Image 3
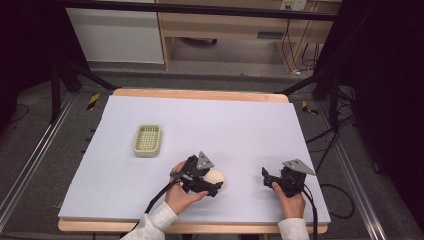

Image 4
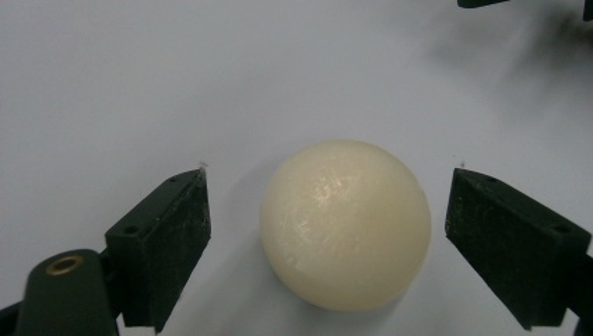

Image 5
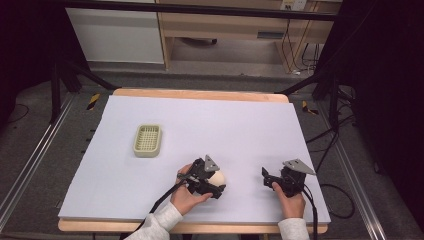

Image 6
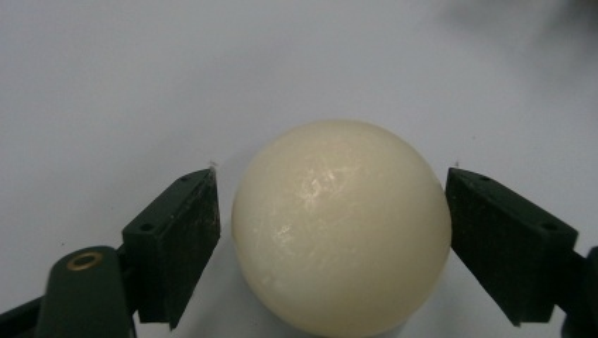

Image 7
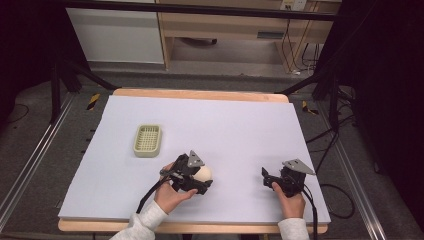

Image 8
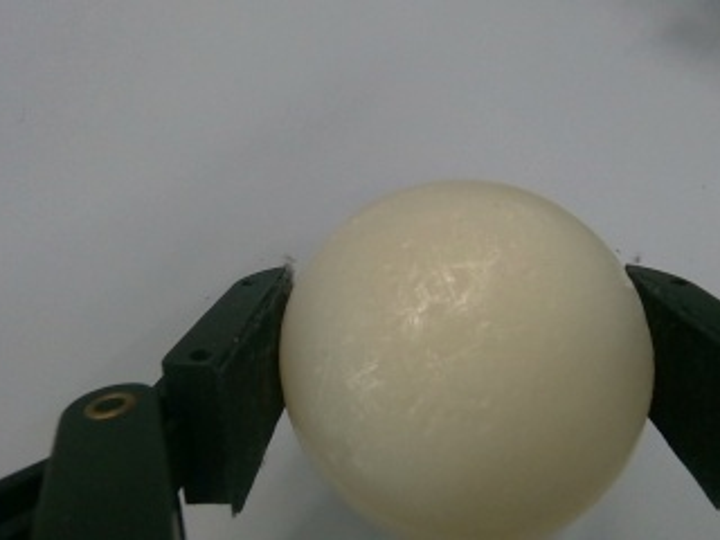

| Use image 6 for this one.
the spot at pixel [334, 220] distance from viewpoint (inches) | 3.3 |
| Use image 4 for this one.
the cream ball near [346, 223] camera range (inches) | 4.2 |
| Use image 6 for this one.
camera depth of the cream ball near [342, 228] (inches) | 3.3 |
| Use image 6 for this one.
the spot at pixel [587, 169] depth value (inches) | 5.1 |
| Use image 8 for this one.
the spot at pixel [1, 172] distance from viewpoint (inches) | 7.2 |
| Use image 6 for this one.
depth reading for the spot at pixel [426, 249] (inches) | 3.3 |
